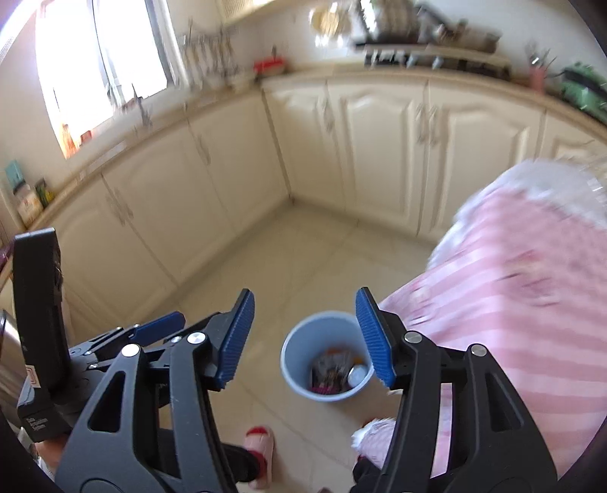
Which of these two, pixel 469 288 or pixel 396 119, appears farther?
pixel 396 119

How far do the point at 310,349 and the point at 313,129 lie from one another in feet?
2.94

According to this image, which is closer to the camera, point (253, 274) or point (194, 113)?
point (194, 113)

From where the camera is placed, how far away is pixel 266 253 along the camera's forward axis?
1.22m

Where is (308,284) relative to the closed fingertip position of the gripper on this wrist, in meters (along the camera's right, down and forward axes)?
(0.011, 0.183, 0.885)

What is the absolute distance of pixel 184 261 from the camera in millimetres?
1028

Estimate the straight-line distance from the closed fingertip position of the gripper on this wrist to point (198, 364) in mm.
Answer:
76

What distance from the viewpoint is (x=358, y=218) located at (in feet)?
3.86

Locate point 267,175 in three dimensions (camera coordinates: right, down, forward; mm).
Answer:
(-210, -322, 1254)

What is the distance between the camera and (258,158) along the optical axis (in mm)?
1173

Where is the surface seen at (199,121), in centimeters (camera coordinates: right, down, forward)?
(-45.6, -48.6, 85.1)

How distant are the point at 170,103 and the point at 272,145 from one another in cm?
76.8

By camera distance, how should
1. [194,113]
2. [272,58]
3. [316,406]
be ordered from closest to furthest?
[316,406] → [194,113] → [272,58]

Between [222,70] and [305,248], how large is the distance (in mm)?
1364

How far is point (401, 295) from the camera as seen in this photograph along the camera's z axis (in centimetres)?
27.3

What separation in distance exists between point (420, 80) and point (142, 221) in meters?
1.15

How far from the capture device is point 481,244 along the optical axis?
6.11 inches

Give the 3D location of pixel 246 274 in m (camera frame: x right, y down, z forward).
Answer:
(-0.293, 0.200, 1.131)

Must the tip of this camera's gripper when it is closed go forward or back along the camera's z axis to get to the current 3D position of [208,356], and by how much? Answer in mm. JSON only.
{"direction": "back", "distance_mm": 62}

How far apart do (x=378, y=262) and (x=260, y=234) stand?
2.264 feet

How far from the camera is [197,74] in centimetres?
116.7

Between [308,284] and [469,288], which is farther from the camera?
[308,284]

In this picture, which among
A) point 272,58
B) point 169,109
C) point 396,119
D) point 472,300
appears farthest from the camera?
point 272,58

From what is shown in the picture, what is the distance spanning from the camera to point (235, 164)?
107.6 centimetres

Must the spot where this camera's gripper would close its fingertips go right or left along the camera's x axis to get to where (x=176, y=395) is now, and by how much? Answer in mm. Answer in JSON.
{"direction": "left", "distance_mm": 35}

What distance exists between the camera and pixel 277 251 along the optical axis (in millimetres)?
1213

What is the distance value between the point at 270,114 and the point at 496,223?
3.864ft
